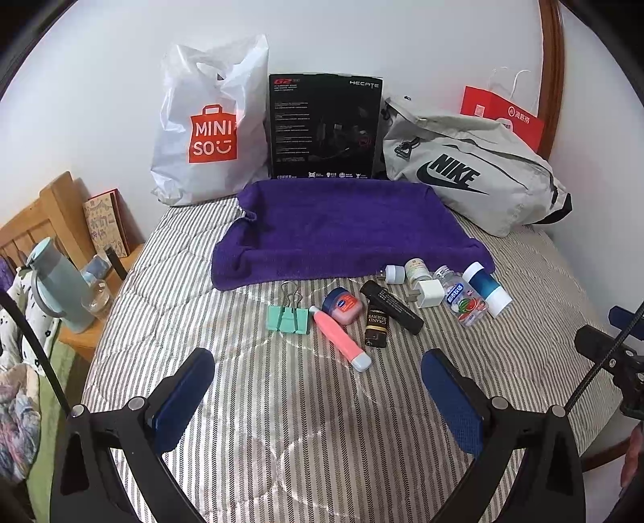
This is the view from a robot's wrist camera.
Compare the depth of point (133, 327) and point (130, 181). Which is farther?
point (130, 181)
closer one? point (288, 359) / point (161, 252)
point (288, 359)
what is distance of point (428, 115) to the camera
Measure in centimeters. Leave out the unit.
34.8
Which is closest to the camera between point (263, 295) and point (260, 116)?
point (263, 295)
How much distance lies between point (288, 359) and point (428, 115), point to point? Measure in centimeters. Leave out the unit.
45.8
